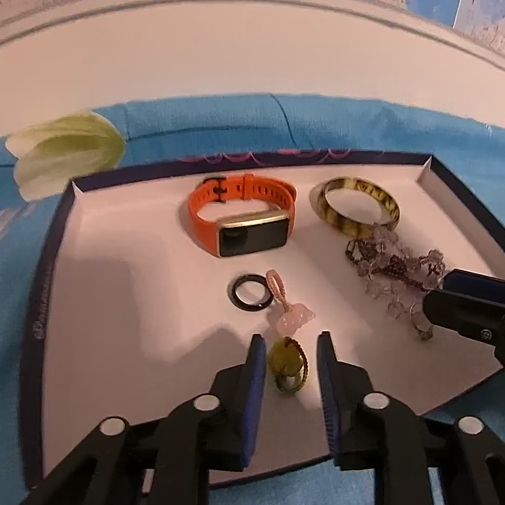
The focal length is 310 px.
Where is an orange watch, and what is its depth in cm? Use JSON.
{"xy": [265, 230], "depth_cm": 17.3}
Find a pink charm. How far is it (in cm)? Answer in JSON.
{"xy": [299, 315], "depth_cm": 15.2}
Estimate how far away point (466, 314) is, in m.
0.12
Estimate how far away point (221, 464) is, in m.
0.07
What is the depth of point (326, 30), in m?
0.23
